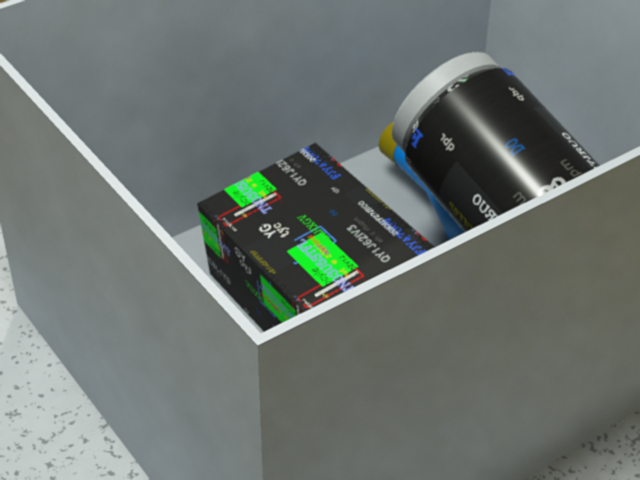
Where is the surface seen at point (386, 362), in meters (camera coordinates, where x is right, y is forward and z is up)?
(0.030, 0.599, -0.056)

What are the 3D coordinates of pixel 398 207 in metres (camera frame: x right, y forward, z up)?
(0.056, 0.932, 0.023)

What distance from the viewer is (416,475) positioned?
67.7 centimetres

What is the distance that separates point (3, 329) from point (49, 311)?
0.064 meters

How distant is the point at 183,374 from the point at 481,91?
0.846ft

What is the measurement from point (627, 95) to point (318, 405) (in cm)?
40.2

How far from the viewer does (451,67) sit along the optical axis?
2.544 ft

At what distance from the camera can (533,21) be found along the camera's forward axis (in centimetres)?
93.5

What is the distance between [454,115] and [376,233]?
0.092m

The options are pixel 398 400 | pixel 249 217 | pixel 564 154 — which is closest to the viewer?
pixel 398 400

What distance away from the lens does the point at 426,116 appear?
30.27 inches

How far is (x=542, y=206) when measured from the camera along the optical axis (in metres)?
0.603

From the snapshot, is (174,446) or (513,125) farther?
(513,125)

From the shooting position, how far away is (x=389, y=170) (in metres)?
0.964

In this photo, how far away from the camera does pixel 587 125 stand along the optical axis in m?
0.931

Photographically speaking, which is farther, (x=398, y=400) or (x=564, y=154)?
(x=564, y=154)

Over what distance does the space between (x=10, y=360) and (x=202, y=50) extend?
0.756ft

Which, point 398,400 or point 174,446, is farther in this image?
point 174,446

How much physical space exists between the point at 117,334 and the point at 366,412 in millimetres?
157

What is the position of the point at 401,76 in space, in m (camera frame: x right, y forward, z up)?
(0.060, 0.955, 0.119)

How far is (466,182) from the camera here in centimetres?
75.5

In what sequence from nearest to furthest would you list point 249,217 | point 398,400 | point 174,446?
point 398,400 → point 174,446 → point 249,217

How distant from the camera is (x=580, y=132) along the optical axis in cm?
94.0
